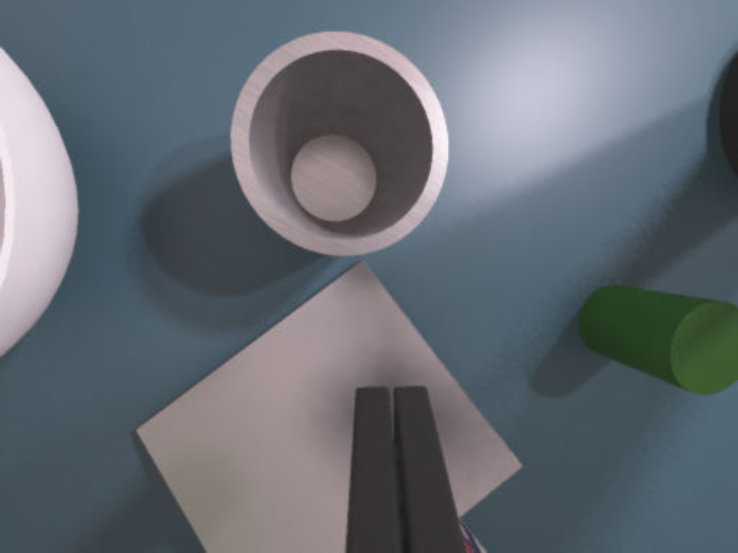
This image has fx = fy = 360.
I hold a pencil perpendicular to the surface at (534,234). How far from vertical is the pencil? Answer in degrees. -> 0
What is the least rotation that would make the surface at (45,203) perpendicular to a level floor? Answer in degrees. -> 6
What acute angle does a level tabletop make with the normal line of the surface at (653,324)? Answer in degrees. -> 0
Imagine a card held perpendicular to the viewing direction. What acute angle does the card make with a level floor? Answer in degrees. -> 10
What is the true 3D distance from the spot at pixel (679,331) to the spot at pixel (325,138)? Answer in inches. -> 5.7
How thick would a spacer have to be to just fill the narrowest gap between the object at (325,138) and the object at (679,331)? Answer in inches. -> 3.9
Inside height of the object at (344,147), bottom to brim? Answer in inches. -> 2.0
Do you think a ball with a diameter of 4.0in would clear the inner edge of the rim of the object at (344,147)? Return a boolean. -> False
